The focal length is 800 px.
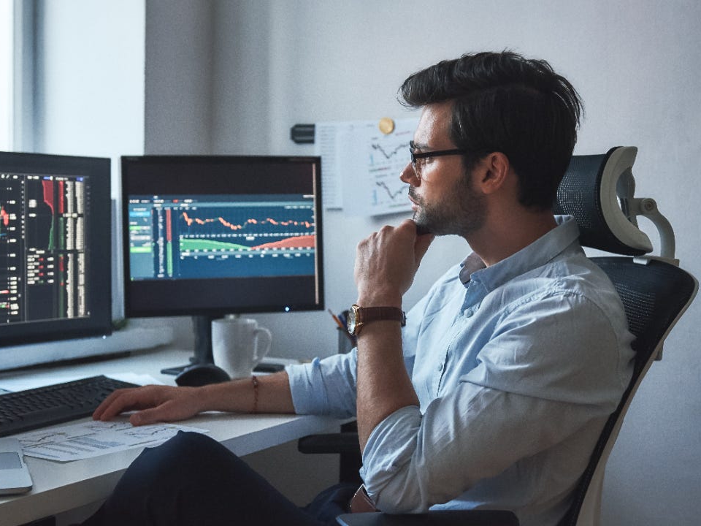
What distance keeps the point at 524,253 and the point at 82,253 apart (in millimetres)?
940

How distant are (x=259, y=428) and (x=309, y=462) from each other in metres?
0.99

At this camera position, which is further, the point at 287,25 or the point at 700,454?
the point at 287,25

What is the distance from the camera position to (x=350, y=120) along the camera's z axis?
7.11 ft

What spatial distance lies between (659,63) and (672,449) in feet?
2.75

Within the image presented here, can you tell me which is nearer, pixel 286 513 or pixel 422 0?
pixel 286 513

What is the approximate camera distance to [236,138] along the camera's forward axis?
2.37 metres

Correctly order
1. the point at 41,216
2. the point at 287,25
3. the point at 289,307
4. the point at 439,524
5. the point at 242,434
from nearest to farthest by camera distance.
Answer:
the point at 439,524 < the point at 242,434 < the point at 41,216 < the point at 289,307 < the point at 287,25

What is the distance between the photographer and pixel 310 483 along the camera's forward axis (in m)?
2.28

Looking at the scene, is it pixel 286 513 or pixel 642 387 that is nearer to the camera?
pixel 286 513

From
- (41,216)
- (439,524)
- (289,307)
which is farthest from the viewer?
(289,307)

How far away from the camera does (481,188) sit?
4.20ft

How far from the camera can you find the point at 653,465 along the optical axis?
178 cm

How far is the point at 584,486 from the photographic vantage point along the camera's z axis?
1068mm

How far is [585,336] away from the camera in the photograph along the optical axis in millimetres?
1065

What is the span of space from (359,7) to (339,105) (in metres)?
0.26

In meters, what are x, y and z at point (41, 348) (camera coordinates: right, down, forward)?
(-0.73, 0.20, 1.86)

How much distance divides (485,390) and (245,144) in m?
1.49

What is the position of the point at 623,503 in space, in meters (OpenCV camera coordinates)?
(0.62, 0.54, 1.82)

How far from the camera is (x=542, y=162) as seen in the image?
1259mm

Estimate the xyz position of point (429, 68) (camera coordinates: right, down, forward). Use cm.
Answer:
(13, -32, 130)

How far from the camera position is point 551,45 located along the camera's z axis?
1870 mm

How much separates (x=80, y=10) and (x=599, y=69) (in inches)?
54.4
